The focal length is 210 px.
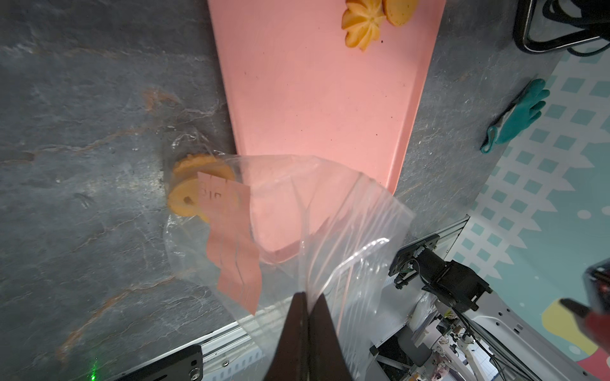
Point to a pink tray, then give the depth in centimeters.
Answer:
[314,98], 18.8 centimeters

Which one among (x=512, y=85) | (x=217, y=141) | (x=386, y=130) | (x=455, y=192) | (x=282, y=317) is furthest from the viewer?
(x=455, y=192)

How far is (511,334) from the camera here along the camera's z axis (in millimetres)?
407

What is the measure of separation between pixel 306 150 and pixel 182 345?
0.255 meters

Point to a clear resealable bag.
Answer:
(329,214)

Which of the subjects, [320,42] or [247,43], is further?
[320,42]

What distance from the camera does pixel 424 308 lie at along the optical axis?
0.869m

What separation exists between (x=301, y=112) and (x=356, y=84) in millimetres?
65

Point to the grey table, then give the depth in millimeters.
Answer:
(98, 98), 119 millimeters

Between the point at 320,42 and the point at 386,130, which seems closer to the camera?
the point at 320,42

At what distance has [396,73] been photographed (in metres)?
0.228

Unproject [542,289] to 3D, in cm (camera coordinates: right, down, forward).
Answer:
(65.8, 27.4, 59.4)

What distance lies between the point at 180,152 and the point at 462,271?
57.3cm

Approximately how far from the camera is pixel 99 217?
5.69 inches

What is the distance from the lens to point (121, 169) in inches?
5.47

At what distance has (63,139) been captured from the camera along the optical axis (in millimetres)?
118

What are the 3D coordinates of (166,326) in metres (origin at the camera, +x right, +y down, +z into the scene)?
(-0.146, 0.137, 0.219)

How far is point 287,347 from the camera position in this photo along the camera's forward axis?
6.5 cm

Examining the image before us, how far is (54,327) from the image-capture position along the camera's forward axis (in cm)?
16.1

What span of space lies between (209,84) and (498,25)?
395 millimetres
